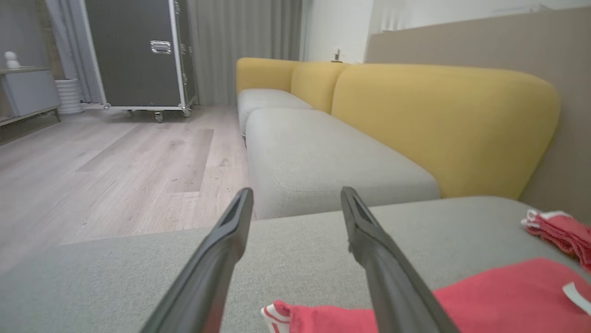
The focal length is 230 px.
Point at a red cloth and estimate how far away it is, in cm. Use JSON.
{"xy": [509, 299], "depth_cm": 26.0}
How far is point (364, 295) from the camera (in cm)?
27.1
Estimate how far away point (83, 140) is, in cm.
168.8
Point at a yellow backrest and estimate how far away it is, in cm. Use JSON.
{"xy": [464, 118], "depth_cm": 69.1}
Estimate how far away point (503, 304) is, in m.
0.253
